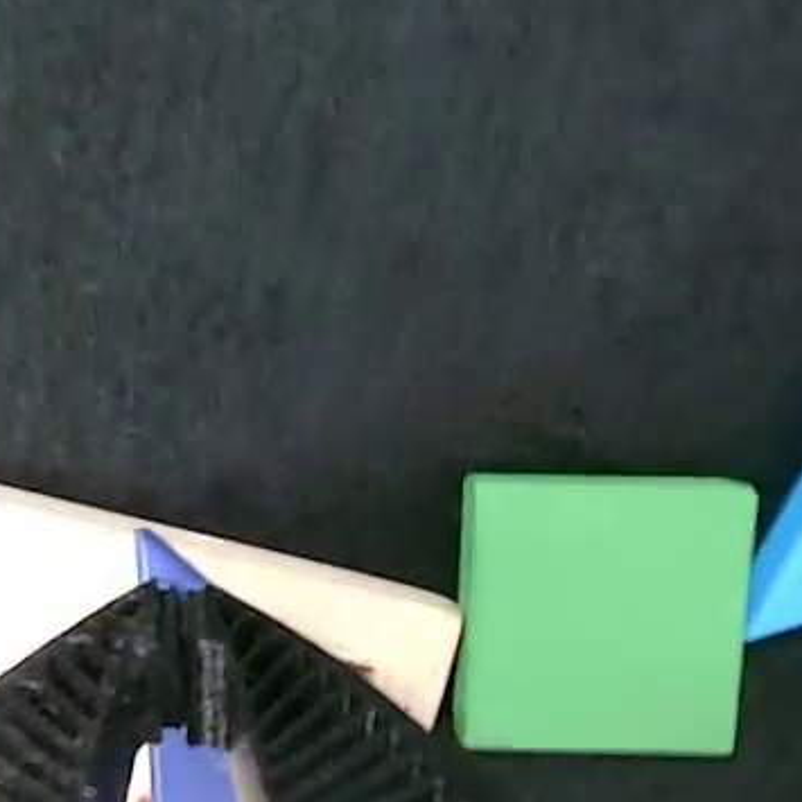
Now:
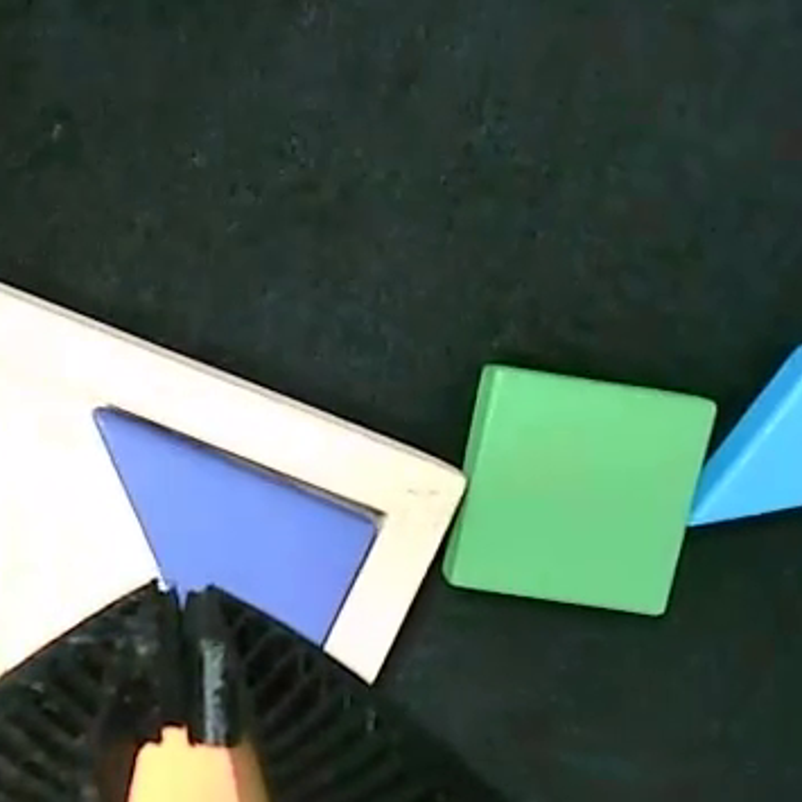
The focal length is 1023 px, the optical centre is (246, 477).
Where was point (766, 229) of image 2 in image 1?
[782, 273]
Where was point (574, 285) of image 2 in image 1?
[559, 371]
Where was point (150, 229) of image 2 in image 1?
[51, 375]
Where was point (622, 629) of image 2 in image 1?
[685, 777]
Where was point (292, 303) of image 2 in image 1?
[228, 437]
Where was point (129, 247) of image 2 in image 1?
[31, 399]
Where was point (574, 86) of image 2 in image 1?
[521, 143]
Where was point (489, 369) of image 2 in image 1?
[470, 481]
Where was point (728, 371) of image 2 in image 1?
[764, 446]
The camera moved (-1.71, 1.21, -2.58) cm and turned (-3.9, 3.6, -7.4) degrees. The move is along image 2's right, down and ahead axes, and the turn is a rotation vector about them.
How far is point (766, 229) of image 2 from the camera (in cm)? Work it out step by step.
Same point in image 1: (782, 273)
Lens distortion: small
With the camera's turn undone = (782, 273) rotated by (3.9, -3.6, 7.4) degrees = (735, 273)
Shift in y = 273 - 229 = 44 px
Pixels from centre = 273 - 477 = -204 px
Depth = (focal length * move down - pixels from centre * move ahead) / shift = (1023 * 1.21 - (-204) * (-2.58)) / 44 = (1237.83 - 526.32) / 44 = 711.51 / 44 = 16.2 cm
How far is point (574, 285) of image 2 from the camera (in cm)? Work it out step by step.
Same point in image 1: (559, 371)
Lens distortion: small
With the camera's turn undone = (559, 371) rotated by (3.9, -3.6, 7.4) degrees = (508, 340)
Shift in x = 508 - 574 = -66 px
Pixels from centre = 508 - 246 = 262 px
Depth = (focal length * move right - pixels from centre * move ahead) / shift = (1023 * (-1.71) - 262 * (-2.58)) / (-66) = (-1749.33 - (-675.96)) / (-66) = -1073.37 / (-66) = 16.3 cm
